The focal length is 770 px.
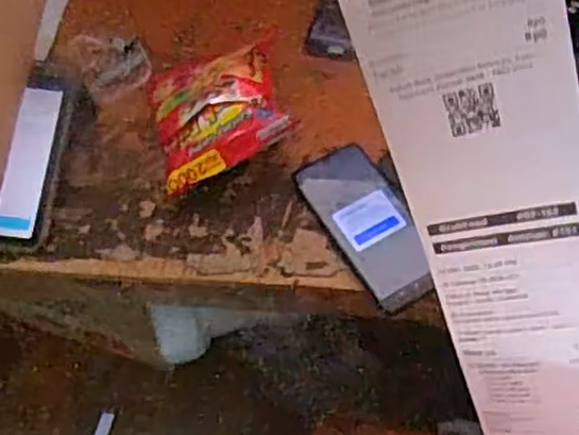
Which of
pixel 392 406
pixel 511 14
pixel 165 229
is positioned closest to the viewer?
pixel 511 14

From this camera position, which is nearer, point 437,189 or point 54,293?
point 437,189

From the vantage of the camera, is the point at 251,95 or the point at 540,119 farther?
the point at 251,95

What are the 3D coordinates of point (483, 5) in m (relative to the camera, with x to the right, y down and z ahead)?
(0.071, -0.078, 0.275)

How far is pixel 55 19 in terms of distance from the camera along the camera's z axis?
85.0 cm

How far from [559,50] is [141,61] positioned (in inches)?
23.60

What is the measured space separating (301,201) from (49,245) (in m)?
0.233

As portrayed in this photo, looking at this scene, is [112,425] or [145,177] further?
[112,425]

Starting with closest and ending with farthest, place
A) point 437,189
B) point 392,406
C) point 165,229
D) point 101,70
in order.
1. point 437,189
2. point 165,229
3. point 101,70
4. point 392,406

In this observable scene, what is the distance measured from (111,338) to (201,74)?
25.81 inches

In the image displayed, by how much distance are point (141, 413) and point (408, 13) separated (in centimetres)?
115.6

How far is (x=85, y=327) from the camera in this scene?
1298mm

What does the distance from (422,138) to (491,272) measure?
80 mm

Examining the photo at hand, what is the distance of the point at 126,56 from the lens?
81.6 cm

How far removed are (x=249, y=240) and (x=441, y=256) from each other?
0.380m

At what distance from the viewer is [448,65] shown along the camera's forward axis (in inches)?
11.51

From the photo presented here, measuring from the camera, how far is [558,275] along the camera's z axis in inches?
13.53

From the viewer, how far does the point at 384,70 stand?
0.970 feet

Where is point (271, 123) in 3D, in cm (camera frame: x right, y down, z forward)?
(-1.7, -9.0, 73.5)

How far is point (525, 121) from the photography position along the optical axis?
11.88 inches

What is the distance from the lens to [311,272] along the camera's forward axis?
0.700 meters

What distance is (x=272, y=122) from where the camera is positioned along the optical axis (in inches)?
28.95

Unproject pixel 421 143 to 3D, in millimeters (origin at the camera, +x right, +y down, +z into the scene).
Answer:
(55, -31, 316)
